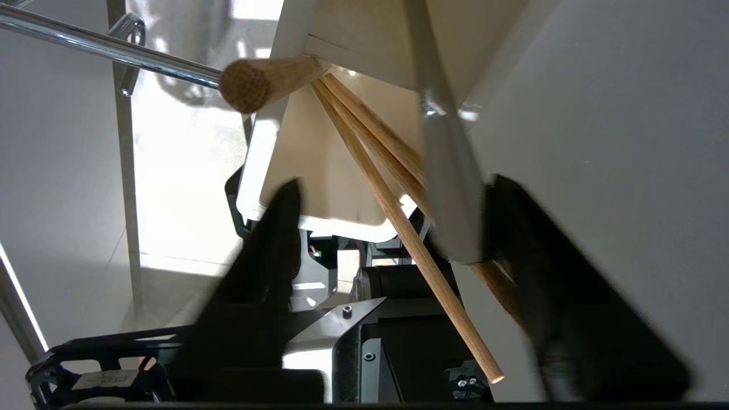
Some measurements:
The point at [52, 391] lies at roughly 362 millimetres from the camera.
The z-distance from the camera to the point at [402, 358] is 352 millimetres.
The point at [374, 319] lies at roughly 383 millimetres from the camera.
